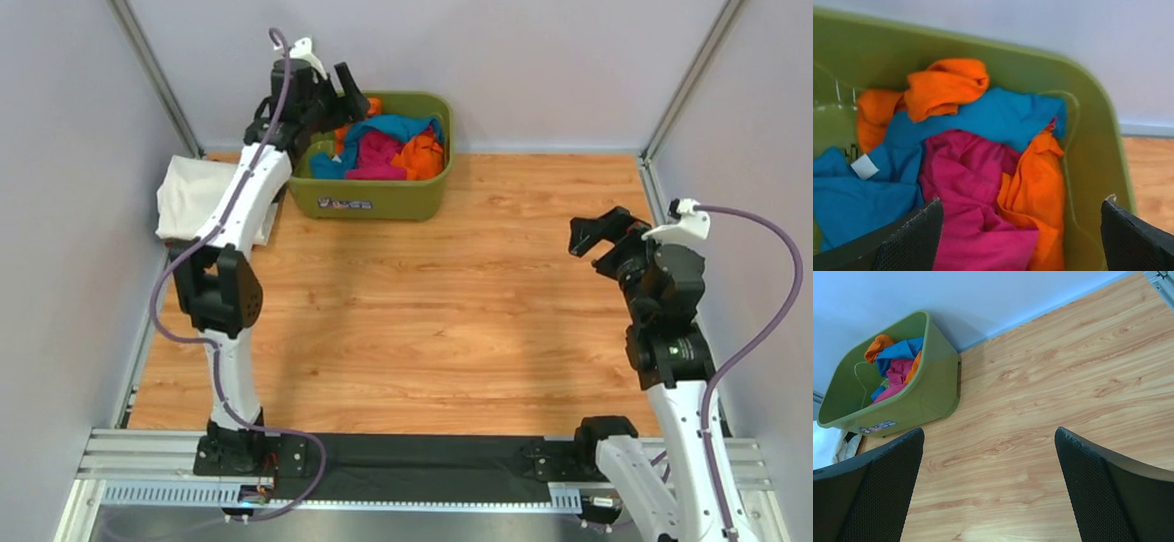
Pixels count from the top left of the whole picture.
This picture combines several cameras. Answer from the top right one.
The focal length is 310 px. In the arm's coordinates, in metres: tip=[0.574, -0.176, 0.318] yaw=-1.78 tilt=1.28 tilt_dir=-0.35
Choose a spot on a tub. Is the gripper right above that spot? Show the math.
Tub: pixel (1104, 158)
Going straight down, the gripper lands at: (947, 250)
Gap right in the image ≈ 0.178 m
Gap up in the image ≈ 0.119 m
Image right, in the arm's axes = (cos(yaw), sin(yaw)) = (cos(-1.78), sin(-1.78)) = (-0.208, -0.978)
Image up, in the arm's axes = (-sin(yaw), cos(yaw)) = (0.978, -0.208)
Move = gap right × image right + gap up × image up = 0.178 × (-0.208, -0.978) + 0.119 × (0.978, -0.208) = (0.079, -0.199) m
New position = tip + move = (0.574, -0.176) + (0.079, -0.199) = (0.653, -0.375) m
Distance to move = √(0.079² + (-0.199)²) = 0.214 m
Lined up (within 0.02 m)? 0.214 ≥ 0.02, so no
